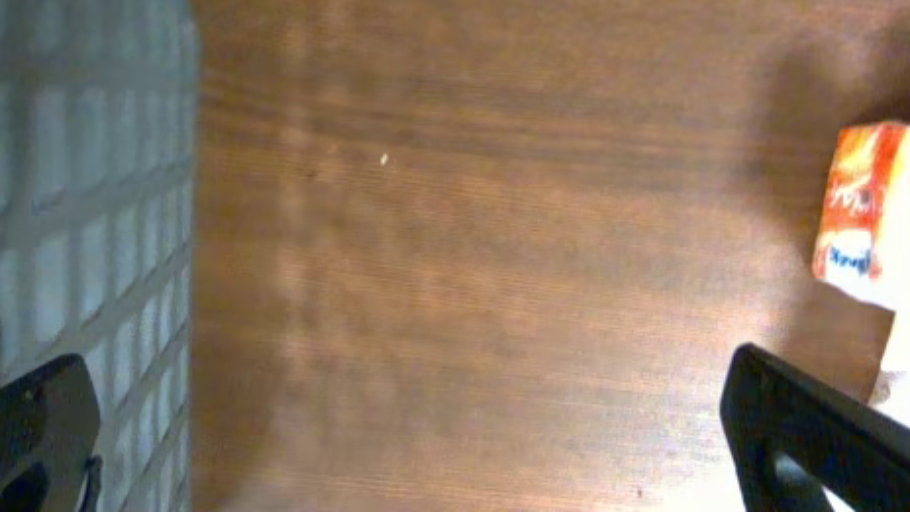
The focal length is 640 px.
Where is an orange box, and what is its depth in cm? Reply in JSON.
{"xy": [897, 159], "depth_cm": 26.5}
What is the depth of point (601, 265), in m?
0.32
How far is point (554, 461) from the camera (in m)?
0.33
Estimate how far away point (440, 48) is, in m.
0.32
